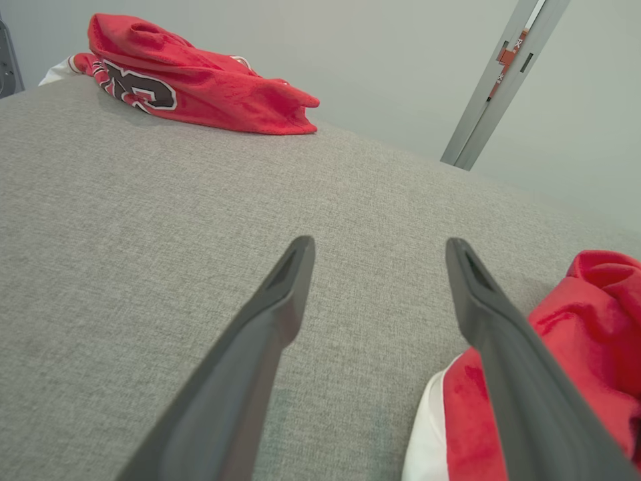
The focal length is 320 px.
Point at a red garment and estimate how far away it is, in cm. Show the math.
Position in the image: (193, 85)
Edges: (184, 121), (211, 52)
Size in the image = √((211 - 184)² + (121 - 52)²) = 74 px
True size ≈ 6.5 cm
Distance from the camera = focal length · true size / size in the image = 320 · 6.5 / 74 = 28.1 cm
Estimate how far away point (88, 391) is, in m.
0.128
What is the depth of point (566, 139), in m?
0.674
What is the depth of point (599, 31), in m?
0.554
